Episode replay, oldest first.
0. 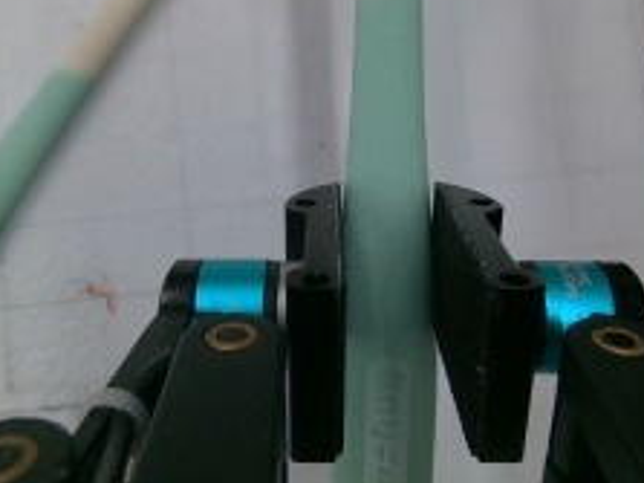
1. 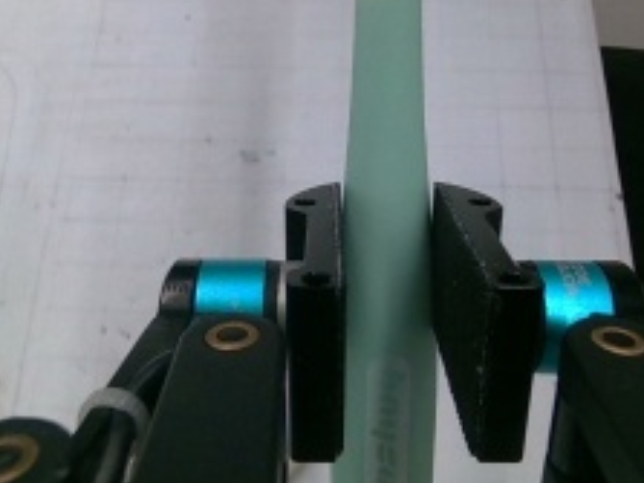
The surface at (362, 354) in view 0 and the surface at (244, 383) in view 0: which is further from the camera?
the surface at (362, 354) in view 0
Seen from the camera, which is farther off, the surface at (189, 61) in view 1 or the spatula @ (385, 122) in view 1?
the surface at (189, 61) in view 1
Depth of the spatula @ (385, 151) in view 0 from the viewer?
0.09m
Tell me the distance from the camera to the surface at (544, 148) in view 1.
0.28m
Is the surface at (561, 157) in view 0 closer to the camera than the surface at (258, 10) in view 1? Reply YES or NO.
YES
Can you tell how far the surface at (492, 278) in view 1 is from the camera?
0.07m
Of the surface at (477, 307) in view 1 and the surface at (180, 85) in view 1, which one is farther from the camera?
the surface at (180, 85) in view 1
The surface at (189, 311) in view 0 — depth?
0.08m
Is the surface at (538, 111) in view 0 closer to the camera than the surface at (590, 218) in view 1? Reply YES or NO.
YES
